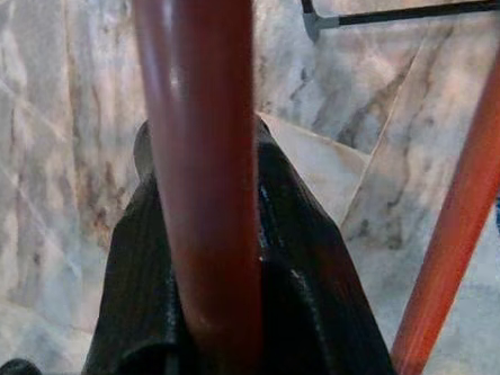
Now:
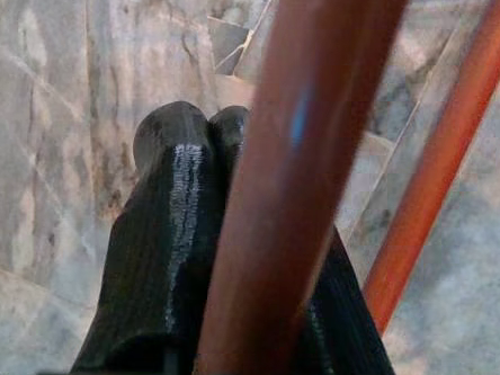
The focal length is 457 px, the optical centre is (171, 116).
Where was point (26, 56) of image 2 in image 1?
[6, 77]
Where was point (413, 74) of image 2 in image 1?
[385, 89]
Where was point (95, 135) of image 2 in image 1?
[78, 154]
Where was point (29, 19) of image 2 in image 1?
[8, 39]
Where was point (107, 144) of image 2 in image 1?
[91, 163]
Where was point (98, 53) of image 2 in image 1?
[79, 72]
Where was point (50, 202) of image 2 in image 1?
[34, 222]
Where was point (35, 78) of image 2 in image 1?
[16, 98]
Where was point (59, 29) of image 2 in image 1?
[38, 49]
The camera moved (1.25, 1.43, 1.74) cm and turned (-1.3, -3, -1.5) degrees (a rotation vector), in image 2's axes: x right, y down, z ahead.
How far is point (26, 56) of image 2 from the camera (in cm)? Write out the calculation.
Match in image 1: (6, 77)
Lens distortion: small
Without the rotation = (6, 77) rotated by (1.3, 3, 1.5) degrees = (33, 63)
Shift in x = 33 - 26 = 7 px, too small to triangulate
Depth by eye ~ 115.7 cm
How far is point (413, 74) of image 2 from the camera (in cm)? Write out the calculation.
Match in image 1: (385, 89)
Lens distortion: small
Without the rotation = (385, 89) rotated by (1.3, 3, 1.5) degrees = (416, 84)
Shift in y = 84 - 74 = 10 px
Pixels from centre = 84 - 116 = -32 px
Depth = (focal length * move down - pixels from centre * move ahead) / shift = (457 * 1.43 - (-32) * 1.74) / 10 = (653.51 - (-55.68)) / 10 = 709.19 / 10 = 70.9 cm
